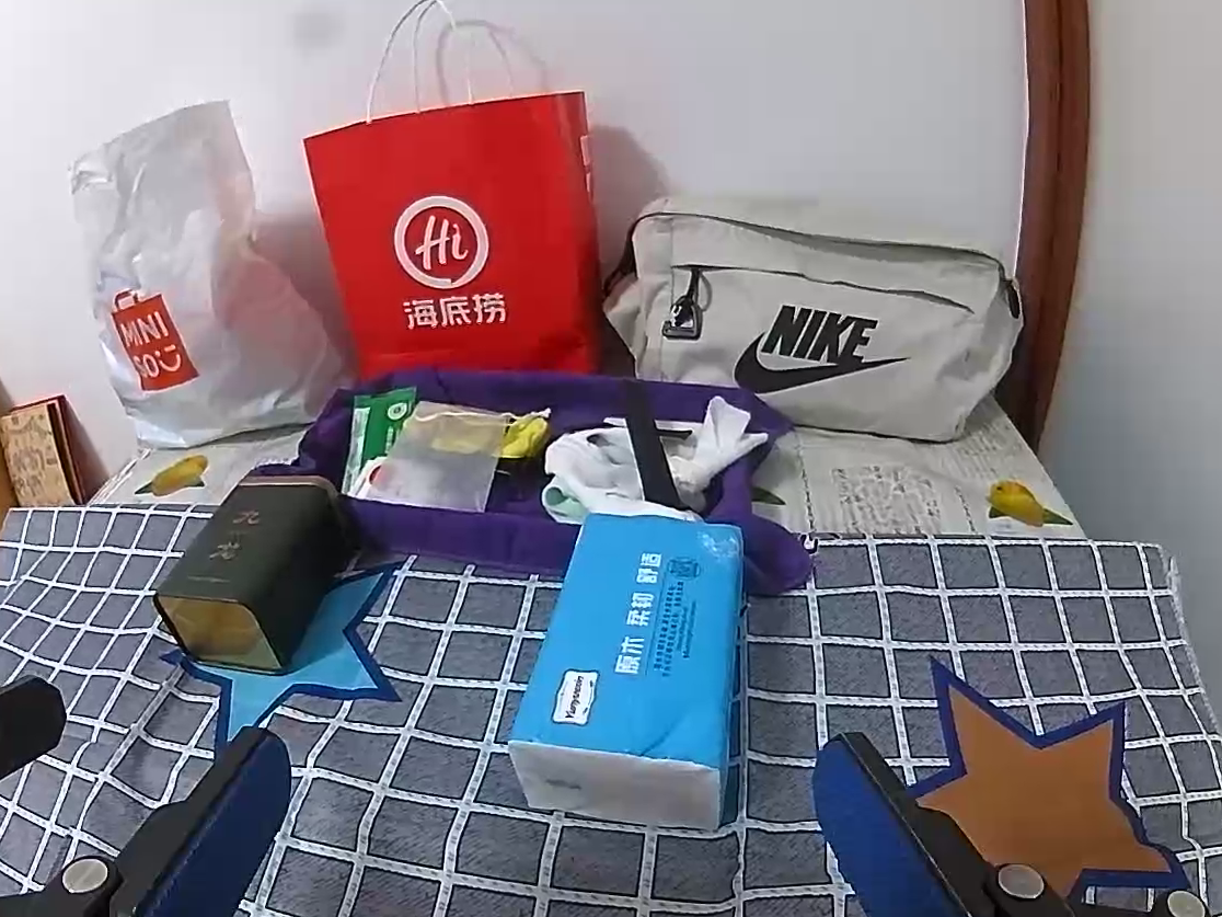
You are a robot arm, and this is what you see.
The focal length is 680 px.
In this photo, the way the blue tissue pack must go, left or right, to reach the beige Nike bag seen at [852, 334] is right.
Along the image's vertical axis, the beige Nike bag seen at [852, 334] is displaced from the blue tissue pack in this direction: up.
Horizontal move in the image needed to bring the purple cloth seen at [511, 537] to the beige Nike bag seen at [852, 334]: right.
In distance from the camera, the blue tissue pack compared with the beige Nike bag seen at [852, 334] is closer.
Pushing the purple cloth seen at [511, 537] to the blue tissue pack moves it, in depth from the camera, closer
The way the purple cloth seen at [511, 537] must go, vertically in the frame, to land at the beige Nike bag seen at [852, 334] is up.
